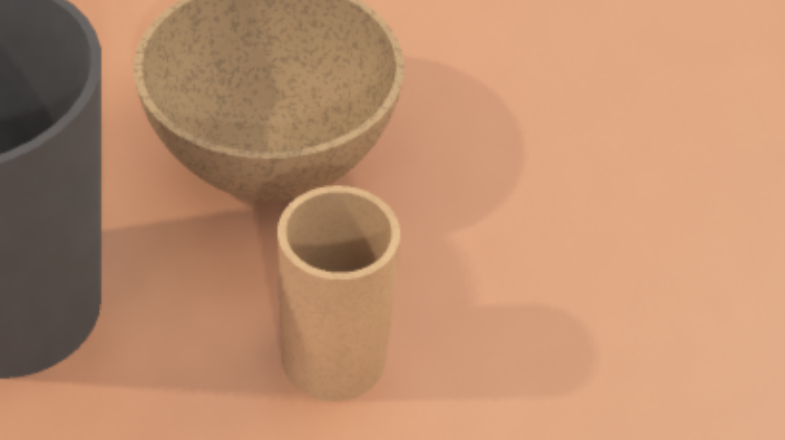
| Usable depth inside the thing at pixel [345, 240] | 0.059 m |
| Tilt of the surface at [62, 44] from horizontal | 83° |
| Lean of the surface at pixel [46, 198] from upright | 6° |
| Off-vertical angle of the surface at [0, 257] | 6° |
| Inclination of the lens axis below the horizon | 49° |
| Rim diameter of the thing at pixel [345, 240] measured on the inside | 0.032 m |
